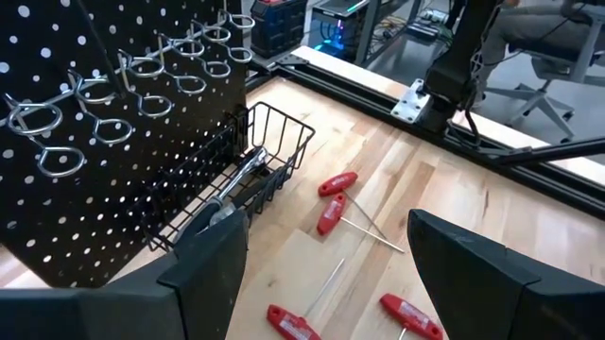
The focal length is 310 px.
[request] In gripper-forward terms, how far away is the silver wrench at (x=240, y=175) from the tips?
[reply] 327 millimetres
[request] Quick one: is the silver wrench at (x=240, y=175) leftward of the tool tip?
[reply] Yep
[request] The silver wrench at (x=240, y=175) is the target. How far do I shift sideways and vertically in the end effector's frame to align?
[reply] 106 millimetres left / 103 millimetres down
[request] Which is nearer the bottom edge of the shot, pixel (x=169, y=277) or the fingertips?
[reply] Pixel (x=169, y=277)
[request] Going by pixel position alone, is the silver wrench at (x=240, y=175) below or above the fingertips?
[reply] Above
